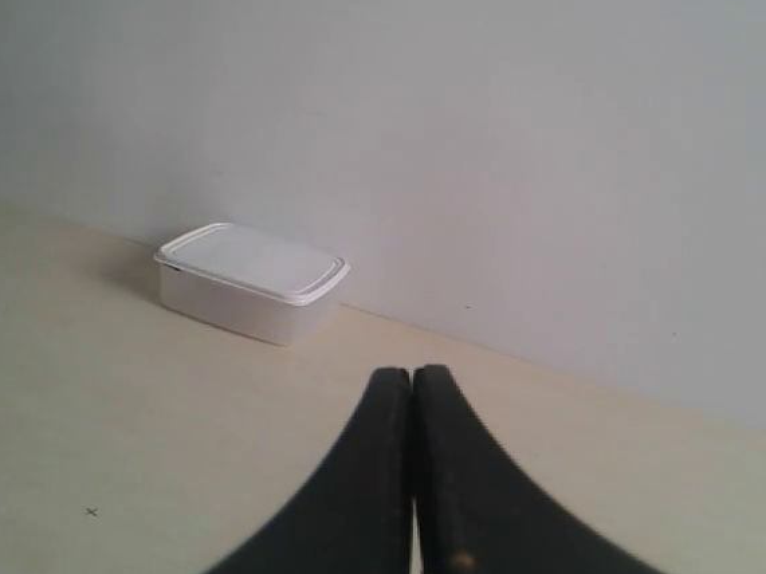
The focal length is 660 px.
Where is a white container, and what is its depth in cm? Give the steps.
Position in the image: (251, 283)
Opposite edges: (156, 253), (333, 308)
Size in pixels = √((333 − 156)² + (308 − 253)²) = 185 px
Real size ≈ 19.9 cm
Depth = focal length × real size ÷ size in pixels = 660 × 19.9 ÷ 185 = 71.0 cm
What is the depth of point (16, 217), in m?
0.861
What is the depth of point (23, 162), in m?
0.875
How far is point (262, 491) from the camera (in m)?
0.500
